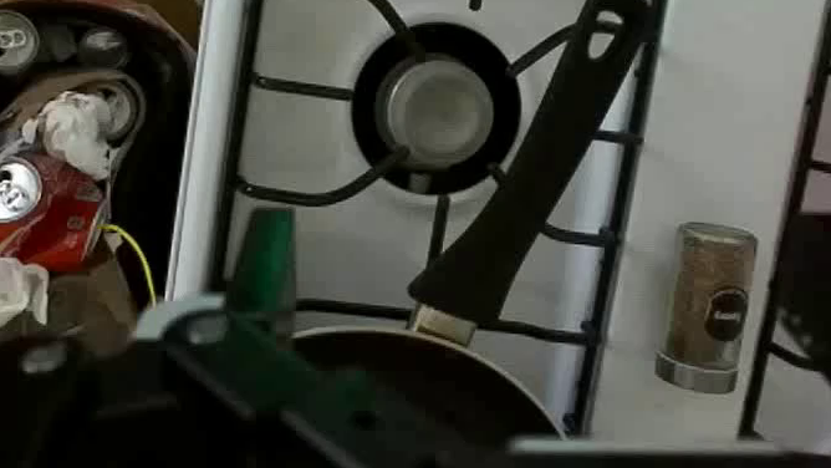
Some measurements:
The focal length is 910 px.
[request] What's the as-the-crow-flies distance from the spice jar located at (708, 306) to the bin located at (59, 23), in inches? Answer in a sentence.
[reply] It comes to 25.6 inches.
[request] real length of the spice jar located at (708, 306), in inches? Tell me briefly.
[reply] Looks like 3.8 inches.
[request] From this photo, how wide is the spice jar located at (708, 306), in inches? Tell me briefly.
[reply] 1.7 inches
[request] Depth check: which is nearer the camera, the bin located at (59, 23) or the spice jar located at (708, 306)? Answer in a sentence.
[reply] I'd say the spice jar.
